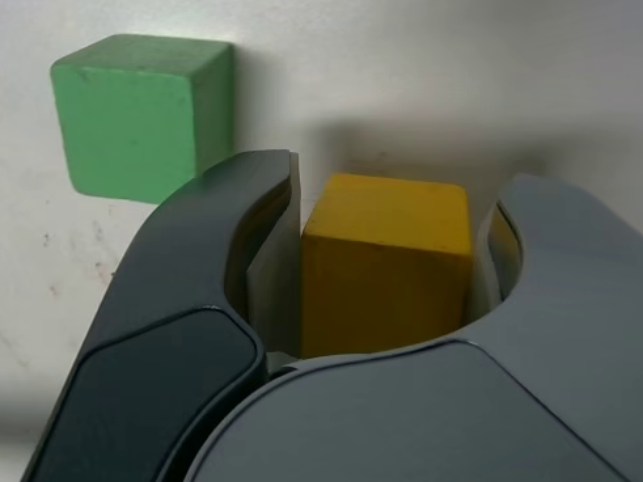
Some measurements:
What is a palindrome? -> A palindrome is a word or phrase that reads the same forwards and backwards.
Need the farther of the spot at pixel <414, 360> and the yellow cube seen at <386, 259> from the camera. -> yellow cube seen at <386, 259>
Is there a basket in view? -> No, there isn't one.
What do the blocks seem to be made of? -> Probably painted wood
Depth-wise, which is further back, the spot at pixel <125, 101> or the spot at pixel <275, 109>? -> spot at pixel <275, 109>
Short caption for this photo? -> Gripper around a yellow block
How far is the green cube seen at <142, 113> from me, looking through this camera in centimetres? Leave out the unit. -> 13.2
